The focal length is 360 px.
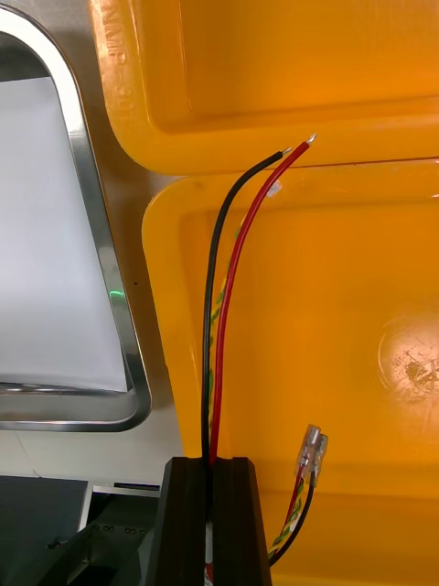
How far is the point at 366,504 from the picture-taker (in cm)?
30.7

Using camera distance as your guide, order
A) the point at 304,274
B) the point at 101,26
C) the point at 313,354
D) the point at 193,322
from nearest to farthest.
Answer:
the point at 101,26 → the point at 193,322 → the point at 304,274 → the point at 313,354

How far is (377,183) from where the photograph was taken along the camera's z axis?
13.6 cm

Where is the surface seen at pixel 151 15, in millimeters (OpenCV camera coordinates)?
(-23, -107, 137)

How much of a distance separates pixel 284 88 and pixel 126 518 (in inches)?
25.02

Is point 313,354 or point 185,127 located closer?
point 185,127

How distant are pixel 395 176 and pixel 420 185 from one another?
10mm

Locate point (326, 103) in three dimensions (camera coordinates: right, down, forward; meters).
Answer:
(0.058, -0.096, 0.182)

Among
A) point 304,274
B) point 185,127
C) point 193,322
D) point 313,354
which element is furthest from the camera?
point 313,354

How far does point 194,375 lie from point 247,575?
0.120m

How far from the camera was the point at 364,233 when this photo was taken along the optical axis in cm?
21.0

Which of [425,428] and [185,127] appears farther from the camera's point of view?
[425,428]

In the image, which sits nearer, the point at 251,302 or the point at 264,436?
the point at 251,302

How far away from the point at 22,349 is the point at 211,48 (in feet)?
0.795

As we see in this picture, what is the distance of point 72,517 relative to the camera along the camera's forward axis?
2.110 ft

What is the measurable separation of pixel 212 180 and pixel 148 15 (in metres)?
0.065

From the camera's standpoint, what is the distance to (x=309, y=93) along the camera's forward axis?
181mm

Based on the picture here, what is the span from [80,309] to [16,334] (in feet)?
0.201

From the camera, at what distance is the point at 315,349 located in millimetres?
249

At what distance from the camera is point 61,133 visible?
0.200 meters

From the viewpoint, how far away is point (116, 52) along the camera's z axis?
126 mm

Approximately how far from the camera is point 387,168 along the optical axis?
0.133 m

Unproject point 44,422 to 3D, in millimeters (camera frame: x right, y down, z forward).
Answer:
(-127, 98, 272)
